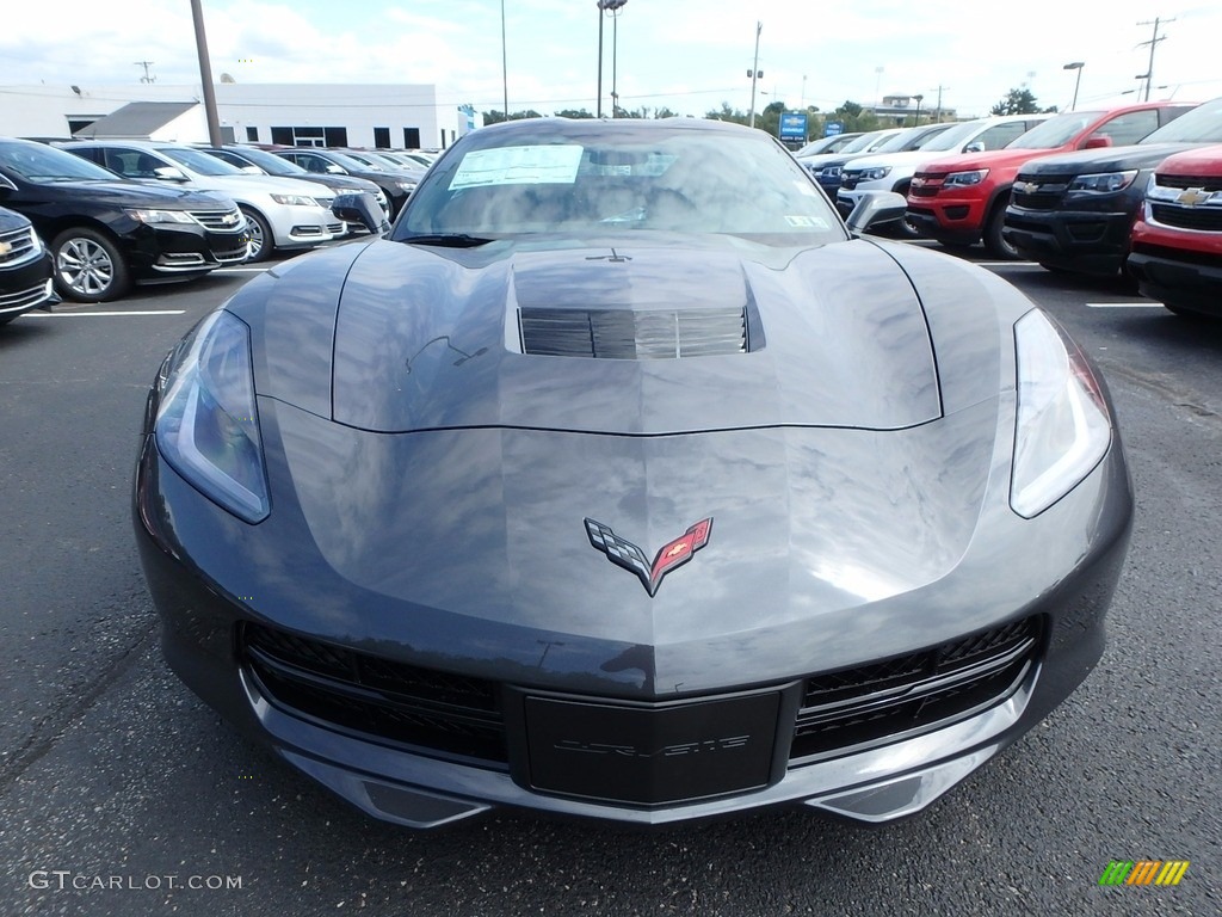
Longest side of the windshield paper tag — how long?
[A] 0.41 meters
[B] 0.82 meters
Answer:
[A]
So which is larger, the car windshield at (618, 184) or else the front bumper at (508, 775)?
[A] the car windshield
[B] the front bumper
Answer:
[B]
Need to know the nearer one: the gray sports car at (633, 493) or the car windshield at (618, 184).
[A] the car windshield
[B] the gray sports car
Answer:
[B]
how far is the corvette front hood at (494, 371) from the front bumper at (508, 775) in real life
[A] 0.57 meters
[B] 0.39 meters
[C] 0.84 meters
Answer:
[C]
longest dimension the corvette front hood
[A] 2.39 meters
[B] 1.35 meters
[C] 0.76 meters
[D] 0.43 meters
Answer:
[B]
